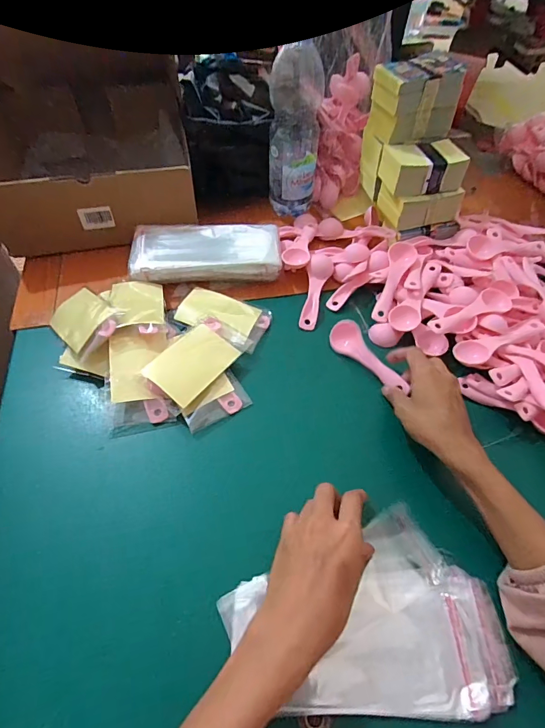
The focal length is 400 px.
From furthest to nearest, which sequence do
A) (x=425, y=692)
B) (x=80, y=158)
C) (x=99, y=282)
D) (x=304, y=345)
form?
1. (x=80, y=158)
2. (x=99, y=282)
3. (x=304, y=345)
4. (x=425, y=692)

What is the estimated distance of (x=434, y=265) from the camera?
1.676 feet

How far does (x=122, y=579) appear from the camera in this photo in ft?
1.177

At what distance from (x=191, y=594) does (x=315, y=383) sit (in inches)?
9.39

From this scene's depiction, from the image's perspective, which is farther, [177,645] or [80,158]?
[80,158]

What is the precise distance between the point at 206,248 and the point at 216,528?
0.333 m

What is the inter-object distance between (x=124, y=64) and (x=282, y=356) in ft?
1.768

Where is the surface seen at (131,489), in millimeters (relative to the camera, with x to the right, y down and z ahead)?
(-137, 122, 388)

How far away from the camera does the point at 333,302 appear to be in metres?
0.514

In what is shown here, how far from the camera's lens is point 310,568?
0.276 meters

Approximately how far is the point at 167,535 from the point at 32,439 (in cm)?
16.2

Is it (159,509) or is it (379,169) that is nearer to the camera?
(159,509)

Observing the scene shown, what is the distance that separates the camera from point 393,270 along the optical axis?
50.1cm

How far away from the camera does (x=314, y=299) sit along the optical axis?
0.501 metres

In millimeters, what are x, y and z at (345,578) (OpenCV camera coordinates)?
(50, 148, 275)

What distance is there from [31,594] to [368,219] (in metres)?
0.580

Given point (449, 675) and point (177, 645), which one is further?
point (177, 645)

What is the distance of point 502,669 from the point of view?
29.1cm

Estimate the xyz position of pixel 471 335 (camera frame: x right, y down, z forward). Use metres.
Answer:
(0.230, -0.033, 0.462)

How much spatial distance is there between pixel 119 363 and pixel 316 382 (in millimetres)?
214

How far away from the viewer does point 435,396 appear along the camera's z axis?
36.6cm

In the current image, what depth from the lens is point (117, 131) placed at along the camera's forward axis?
66.3 cm

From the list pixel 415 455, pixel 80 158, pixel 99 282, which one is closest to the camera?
pixel 415 455
